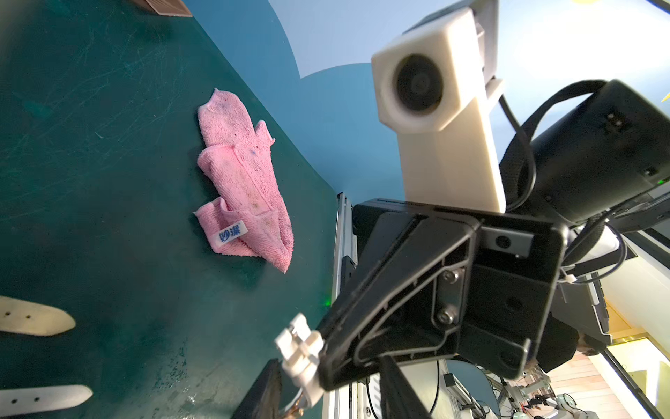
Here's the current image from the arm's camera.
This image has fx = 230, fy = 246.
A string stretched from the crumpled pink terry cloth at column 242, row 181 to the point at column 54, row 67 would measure 6.3 in.
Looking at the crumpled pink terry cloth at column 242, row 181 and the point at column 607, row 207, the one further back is the crumpled pink terry cloth at column 242, row 181.
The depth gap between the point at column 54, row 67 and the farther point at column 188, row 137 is 3.2 in.
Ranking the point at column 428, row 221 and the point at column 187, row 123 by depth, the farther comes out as the point at column 187, row 123.
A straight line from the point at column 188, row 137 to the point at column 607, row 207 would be 14.1 in long.
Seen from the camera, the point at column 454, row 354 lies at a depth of 4.8 in.
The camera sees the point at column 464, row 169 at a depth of 4.4 in.
